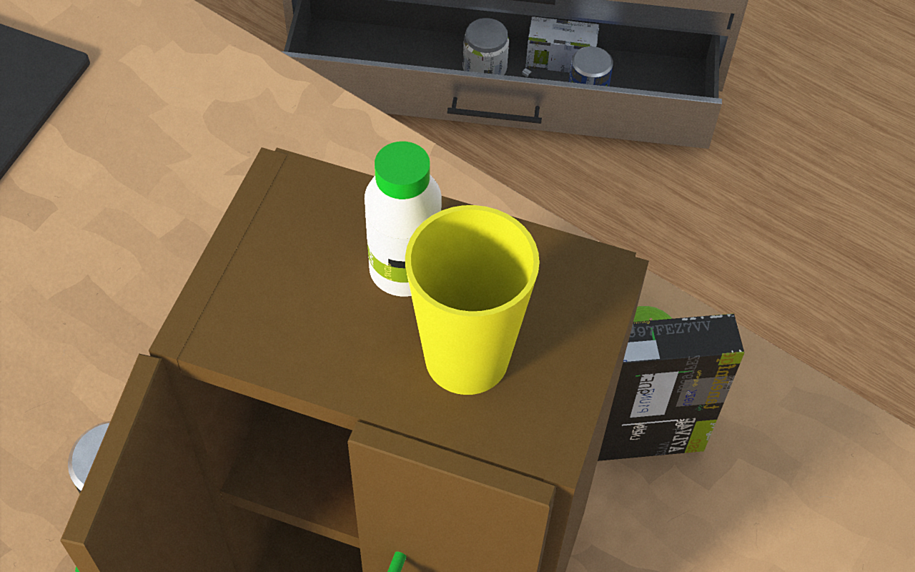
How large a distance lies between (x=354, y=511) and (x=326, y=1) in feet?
5.669

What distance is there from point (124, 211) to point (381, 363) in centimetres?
61.4

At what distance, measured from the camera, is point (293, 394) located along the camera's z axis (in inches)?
28.89

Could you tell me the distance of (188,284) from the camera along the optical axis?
77.2 centimetres

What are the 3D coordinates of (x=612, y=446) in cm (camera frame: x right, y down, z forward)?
(13.4, 13.9, 111.7)

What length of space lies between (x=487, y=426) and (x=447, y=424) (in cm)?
2.2

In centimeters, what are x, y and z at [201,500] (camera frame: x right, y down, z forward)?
(-17.6, 14.8, 89.2)

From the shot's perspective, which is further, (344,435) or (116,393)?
(116,393)

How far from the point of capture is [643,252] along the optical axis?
224.5 centimetres

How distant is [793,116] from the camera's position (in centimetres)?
242.0

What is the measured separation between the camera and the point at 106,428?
1013 mm

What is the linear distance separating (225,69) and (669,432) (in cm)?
62.2

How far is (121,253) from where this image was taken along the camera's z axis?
1.250 m

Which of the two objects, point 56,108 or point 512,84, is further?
point 512,84

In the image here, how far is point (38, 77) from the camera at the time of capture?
135.4 centimetres

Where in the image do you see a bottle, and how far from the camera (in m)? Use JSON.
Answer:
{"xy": [397, 211], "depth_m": 0.707}

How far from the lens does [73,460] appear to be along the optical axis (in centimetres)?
99.8

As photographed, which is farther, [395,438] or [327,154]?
[327,154]
